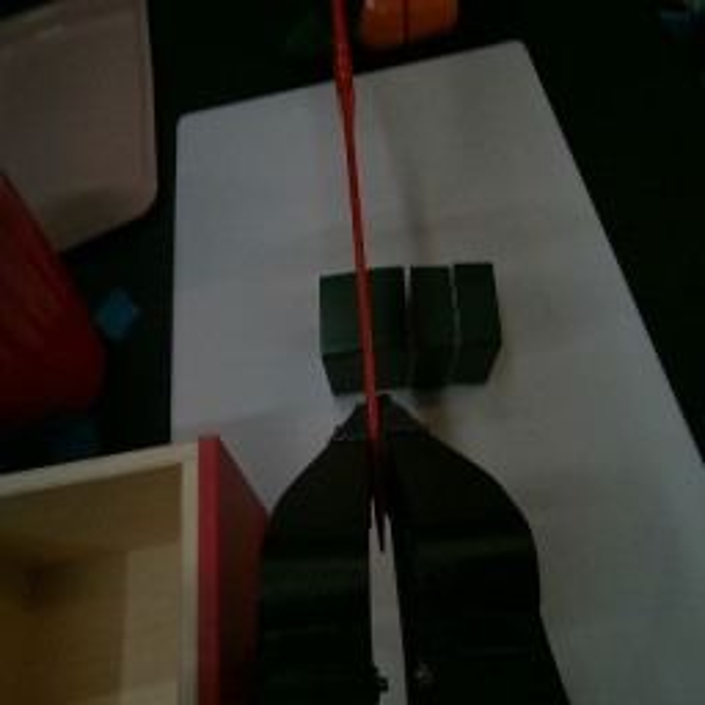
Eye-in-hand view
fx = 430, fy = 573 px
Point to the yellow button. Can't see any yellow button.
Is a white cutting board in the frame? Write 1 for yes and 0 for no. 1
